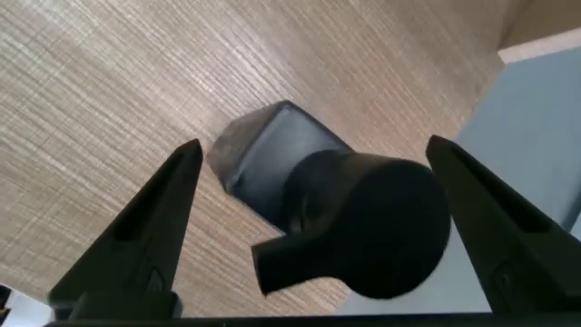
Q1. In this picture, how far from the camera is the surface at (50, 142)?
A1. The depth is 158 mm.

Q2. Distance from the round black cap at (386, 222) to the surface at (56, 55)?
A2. Straight line: 191 mm.

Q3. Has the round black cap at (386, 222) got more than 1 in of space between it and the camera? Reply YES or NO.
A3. YES

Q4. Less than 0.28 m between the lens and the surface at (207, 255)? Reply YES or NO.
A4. YES

